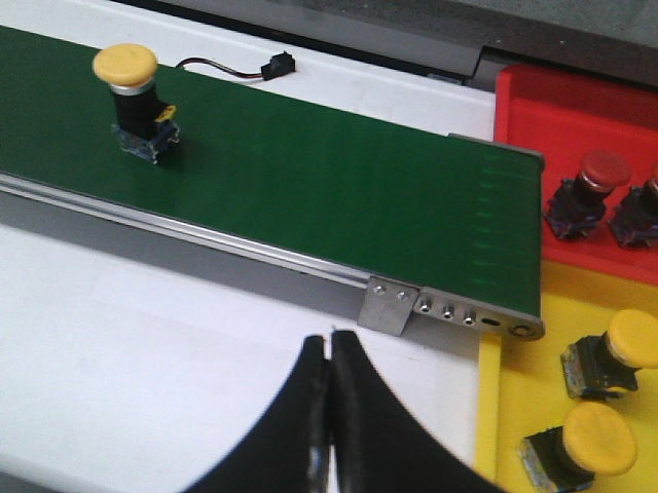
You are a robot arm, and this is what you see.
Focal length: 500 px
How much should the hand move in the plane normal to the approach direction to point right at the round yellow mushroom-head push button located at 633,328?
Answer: It's 18.8 cm to the right and 9.2 cm down.
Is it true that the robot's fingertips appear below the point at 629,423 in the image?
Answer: No.
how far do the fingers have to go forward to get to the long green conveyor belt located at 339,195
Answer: 25.6 cm from the fingertips.
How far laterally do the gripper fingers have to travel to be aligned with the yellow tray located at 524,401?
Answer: Close to 13.8 cm to the right.
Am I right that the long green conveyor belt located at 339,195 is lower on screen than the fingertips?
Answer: No.
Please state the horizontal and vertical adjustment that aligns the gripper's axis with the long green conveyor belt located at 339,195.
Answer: To center the long green conveyor belt located at 339,195 on the tool axis, the gripper moves 0.9 cm to the right and 3.1 cm down.
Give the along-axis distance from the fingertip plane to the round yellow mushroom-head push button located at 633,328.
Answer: 17.2 cm ahead.
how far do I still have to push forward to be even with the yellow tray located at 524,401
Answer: About 19.4 cm.
